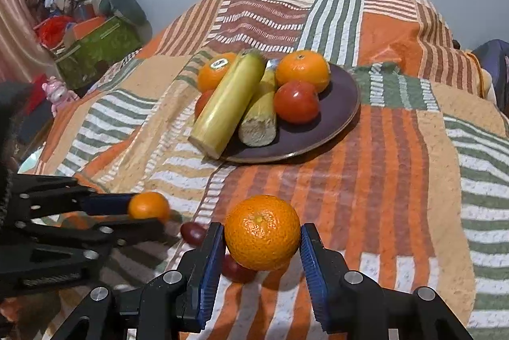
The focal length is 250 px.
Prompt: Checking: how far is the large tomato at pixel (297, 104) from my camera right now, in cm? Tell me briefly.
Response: Around 22.7 centimeters.

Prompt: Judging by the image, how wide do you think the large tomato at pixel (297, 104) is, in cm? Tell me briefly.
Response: Approximately 4.4 centimeters.

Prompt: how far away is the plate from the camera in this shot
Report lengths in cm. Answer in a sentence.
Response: I'd estimate 25.5 centimeters.

